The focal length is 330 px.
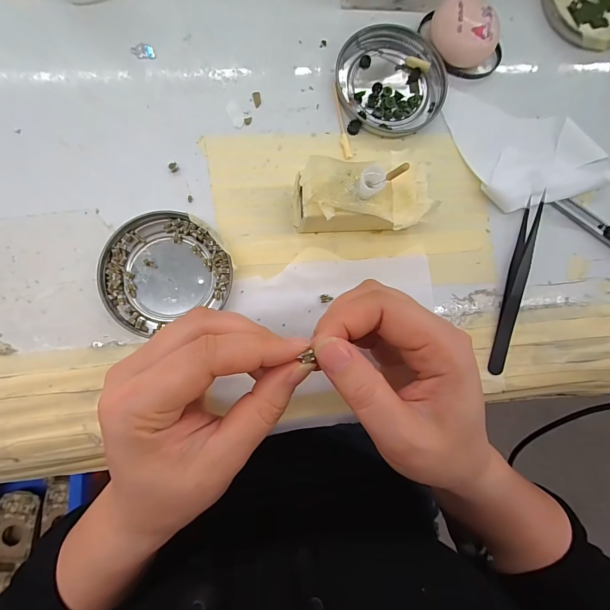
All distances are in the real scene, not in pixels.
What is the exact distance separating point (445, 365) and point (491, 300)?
0.393 feet

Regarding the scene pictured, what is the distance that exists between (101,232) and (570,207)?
33.1cm

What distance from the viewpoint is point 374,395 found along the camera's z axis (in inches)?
5.64

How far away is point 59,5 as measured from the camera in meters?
0.227

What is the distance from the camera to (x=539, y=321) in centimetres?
23.9

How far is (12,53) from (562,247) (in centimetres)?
40.7

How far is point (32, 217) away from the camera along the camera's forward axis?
8.41 inches

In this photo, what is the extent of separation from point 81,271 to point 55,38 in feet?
0.528

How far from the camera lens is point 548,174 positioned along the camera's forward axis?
0.245 m

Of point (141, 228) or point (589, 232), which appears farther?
point (589, 232)

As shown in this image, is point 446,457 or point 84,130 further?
point 84,130

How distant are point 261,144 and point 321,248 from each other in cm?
8.4

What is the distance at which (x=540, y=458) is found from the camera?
4.345ft

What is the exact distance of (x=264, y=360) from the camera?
5.51 inches

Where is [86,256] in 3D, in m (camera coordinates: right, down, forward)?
(-0.141, -0.031, 0.216)

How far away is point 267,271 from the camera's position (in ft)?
0.739

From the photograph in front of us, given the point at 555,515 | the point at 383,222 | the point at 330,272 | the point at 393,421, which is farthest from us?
the point at 555,515

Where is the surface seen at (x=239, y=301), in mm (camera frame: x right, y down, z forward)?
(-44, -2, 221)

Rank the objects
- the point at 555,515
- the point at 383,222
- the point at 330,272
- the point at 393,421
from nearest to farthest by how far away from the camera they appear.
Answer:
the point at 393,421 → the point at 383,222 → the point at 330,272 → the point at 555,515

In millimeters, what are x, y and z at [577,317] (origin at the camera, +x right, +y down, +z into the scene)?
(195, 9, 239)

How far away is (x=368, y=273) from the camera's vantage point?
232 millimetres

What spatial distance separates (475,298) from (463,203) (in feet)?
0.226

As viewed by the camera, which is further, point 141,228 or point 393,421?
point 141,228
